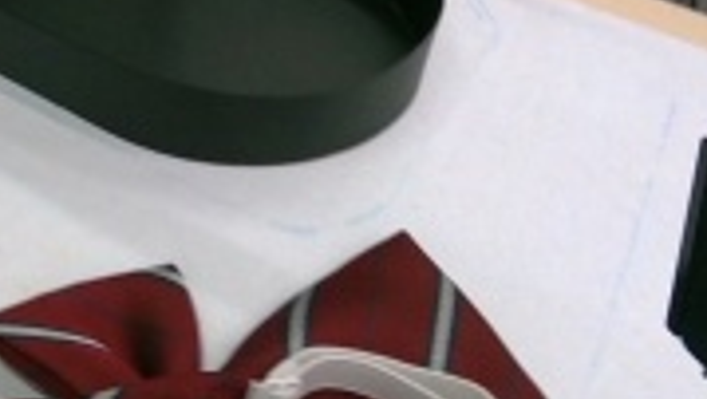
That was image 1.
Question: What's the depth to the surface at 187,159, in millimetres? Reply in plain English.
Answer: Around 274 mm.

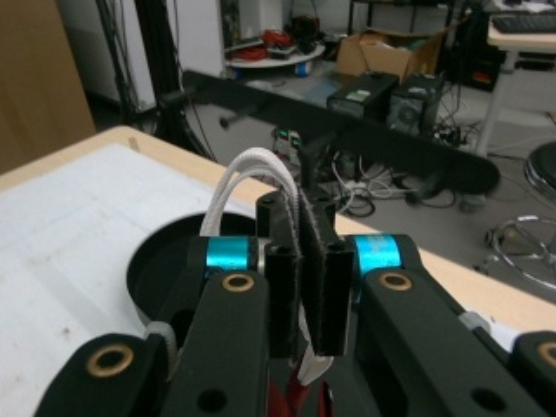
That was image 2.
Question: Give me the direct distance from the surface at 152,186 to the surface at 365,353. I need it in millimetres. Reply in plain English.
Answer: Best guess: 491 mm.

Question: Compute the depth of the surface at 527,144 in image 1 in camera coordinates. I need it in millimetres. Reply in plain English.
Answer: About 316 mm.

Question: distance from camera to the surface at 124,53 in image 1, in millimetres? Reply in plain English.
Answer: 307 mm, roughly.

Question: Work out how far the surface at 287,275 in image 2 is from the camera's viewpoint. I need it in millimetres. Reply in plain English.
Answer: Somewhere near 80 mm.

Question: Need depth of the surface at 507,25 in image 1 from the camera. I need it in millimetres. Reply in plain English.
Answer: It's about 370 mm away.

